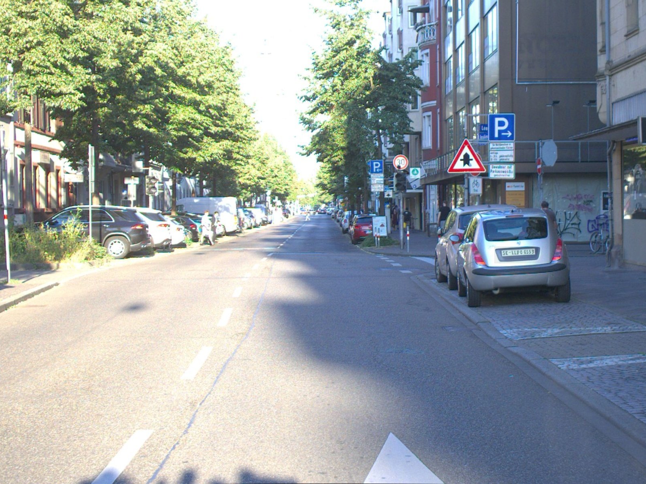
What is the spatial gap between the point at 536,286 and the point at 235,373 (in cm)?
937

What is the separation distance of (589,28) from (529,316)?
3342 cm

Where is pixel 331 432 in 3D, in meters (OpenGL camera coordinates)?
(0.06, -1.34, -9.79)

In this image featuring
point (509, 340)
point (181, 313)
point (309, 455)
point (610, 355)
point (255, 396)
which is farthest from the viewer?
point (181, 313)

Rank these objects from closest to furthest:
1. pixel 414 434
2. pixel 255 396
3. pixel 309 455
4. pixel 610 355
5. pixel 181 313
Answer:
pixel 309 455 < pixel 414 434 < pixel 255 396 < pixel 610 355 < pixel 181 313

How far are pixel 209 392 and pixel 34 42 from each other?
91.5ft

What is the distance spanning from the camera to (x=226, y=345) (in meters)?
16.1

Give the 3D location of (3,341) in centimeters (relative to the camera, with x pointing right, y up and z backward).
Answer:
(-392, -120, -1697)

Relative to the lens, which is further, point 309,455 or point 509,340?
point 509,340

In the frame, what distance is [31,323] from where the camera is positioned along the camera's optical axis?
19184 millimetres

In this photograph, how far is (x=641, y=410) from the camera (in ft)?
34.8

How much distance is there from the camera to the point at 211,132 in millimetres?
67229

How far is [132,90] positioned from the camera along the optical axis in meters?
50.3

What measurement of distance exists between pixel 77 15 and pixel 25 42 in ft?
5.55

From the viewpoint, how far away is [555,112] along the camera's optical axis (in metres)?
51.7

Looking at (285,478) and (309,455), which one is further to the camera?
(309,455)

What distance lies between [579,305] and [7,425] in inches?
530

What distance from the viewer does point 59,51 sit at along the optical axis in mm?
39131

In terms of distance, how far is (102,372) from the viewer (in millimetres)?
13384

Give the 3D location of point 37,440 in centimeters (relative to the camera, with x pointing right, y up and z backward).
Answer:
(-194, -134, -939)

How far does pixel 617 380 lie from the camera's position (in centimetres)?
1273

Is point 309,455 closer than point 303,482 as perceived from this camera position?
No

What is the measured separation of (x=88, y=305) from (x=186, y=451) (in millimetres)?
14268
